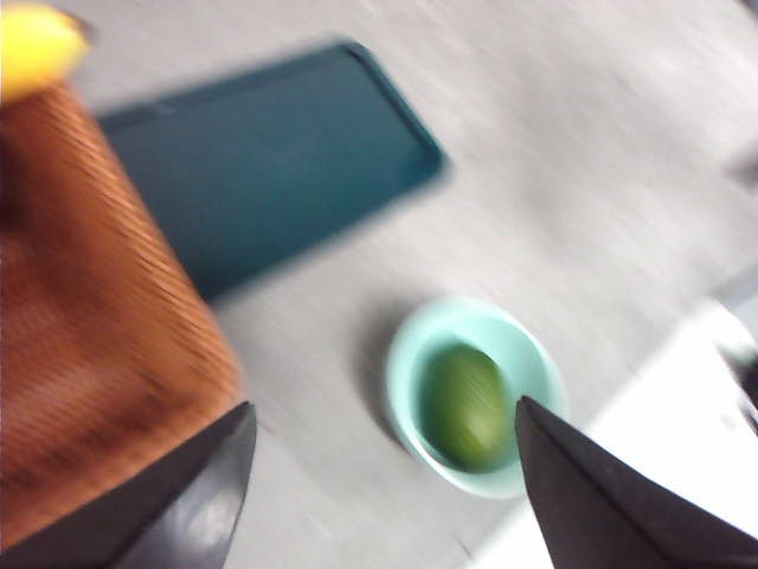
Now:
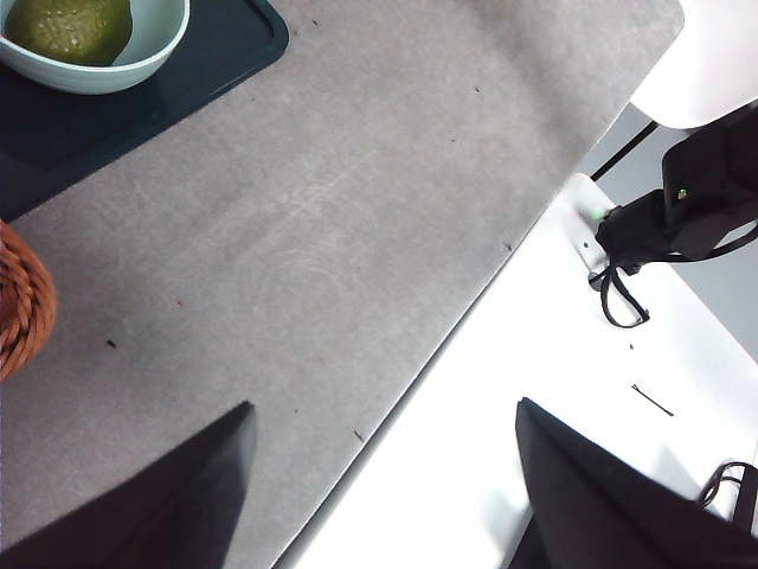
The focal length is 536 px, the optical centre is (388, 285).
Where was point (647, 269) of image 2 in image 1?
out of view
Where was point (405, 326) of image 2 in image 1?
hidden
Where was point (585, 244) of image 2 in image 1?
[722, 384]
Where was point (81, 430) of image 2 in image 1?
hidden
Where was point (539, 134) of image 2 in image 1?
[677, 264]
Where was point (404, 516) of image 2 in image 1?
out of view
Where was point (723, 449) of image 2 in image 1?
out of view
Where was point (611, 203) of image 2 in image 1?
[753, 342]
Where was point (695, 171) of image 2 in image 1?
out of view
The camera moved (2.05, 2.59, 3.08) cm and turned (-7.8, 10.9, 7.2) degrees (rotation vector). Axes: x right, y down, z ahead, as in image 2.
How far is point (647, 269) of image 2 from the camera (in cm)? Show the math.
In image 1: out of view, so can't triangulate
Estimated depth ~ 54.8 cm
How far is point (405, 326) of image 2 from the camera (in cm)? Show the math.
In image 1: hidden, so can't triangulate
Estimated depth ~ 39.2 cm
